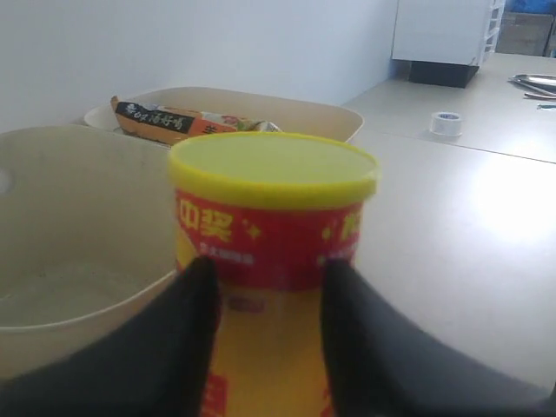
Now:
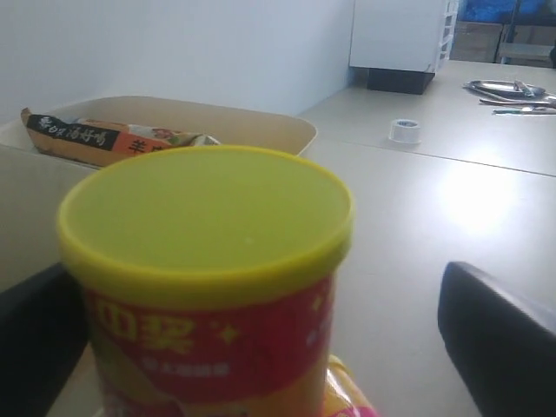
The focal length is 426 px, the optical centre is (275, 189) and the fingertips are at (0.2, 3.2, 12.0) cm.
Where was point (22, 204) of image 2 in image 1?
[110, 178]
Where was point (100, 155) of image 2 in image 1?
[177, 138]
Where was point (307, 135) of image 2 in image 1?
[354, 124]
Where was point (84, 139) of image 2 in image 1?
[164, 123]
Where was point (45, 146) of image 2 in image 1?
[131, 129]
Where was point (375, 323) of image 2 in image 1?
[412, 296]
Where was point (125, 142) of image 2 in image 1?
[199, 126]
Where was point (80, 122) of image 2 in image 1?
[160, 108]
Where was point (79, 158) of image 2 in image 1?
[159, 139]
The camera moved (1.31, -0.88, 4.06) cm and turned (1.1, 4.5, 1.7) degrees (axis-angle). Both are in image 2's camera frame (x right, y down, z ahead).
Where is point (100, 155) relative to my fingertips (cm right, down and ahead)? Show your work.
Match in image 1: (177, 138)
Lens distortion: small
Without the rotation = (177, 138) rotated by (-1.1, -4.5, -1.7) degrees = (140, 149)
Parallax in x = 140 - 100 = 40 px
Pixels from centre = 140 - 275 = -135 px
Depth = (focal length · move right - pixels from centre · move ahead) / parallax = (426 · 1.31 - (-135) · 4.06) / 40 = (558.06 - (-548.1)) / 40 = 1106.16 / 40 = 27.7 cm
Right of the camera = (x - centre x) · depth / focal length = (100 - 275) · 27.7 / 426 = -11.4 cm
Down from the camera = (y - centre y) · depth / focal length = (155 - 189) · 27.7 / 426 = -2.2 cm
Offset = (right, down, depth) - fingertips = (-11.4, -2.2, 27.7) - (0.2, 3.2, 12.0) = (-11.6, -5.4, 15.7) cm
Between the fingers? no
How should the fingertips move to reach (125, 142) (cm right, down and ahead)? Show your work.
Match in image 1: (199, 126)
Lens distortion: small
Without the rotation = (199, 126) rotated by (-1.1, -4.5, -1.7) degrees = (162, 136)
Parallax in x = 162 - 125 = 37 px
Pixels from centre = 162 - 275 = -113 px
Depth = (focal length · move right - pixels from centre · move ahead) / parallax = (426 · 1.31 - (-113) · 4.06) / 37 = (558.06 - (-458.78)) / 37 = 1016.84 / 37 = 27.5 cm
Right of the camera = (x - centre x) · depth / focal length = (125 - 275) · 27.5 / 426 = -9.7 cm
Down from the camera = (y - centre y) · depth / focal length = (142 - 189) · 27.5 / 426 = -3.0 cm
Offset = (right, down, depth) - fingertips = (-9.7, -3.0, 27.5) - (0.2, 3.2, 12.0) = (-9.9, -6.2, 15.5) cm
Between the fingers? no
